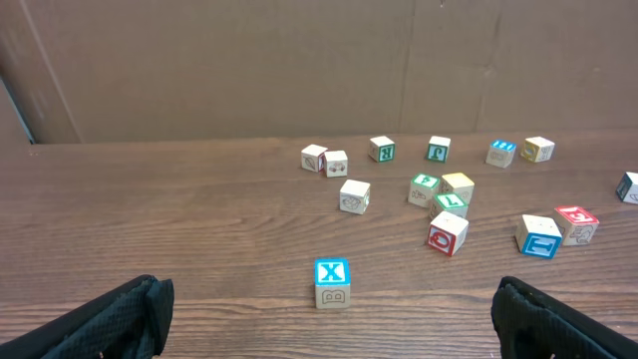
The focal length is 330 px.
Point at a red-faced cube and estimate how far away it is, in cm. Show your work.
Position in the image: (576, 223)
Opposite edges: (575, 206), (575, 244)
Apparent size = 244 − 206 = 38 px
True size ≈ 4.1 cm
Depth = focal length × true size ÷ apparent size = 330 × 4.1 ÷ 38 = 35.6 cm
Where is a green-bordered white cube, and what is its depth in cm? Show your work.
Position in the image: (424, 183)
Opposite edges: (418, 204), (428, 175)
Apparent size = √((428 − 418)² + (204 − 175)²) = 31 px
True size ≈ 3.9 cm
Depth = focal length × true size ÷ apparent size = 330 × 3.9 ÷ 31 = 41.5 cm
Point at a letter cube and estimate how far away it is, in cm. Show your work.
Position in the image: (331, 268)
Opposite edges: (332, 258), (332, 308)
Apparent size = 308 − 258 = 50 px
True size ≈ 4.3 cm
Depth = focal length × true size ÷ apparent size = 330 × 4.3 ÷ 50 = 28.4 cm
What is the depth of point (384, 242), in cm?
35.3
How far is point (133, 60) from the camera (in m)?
0.553
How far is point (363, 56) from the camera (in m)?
0.549
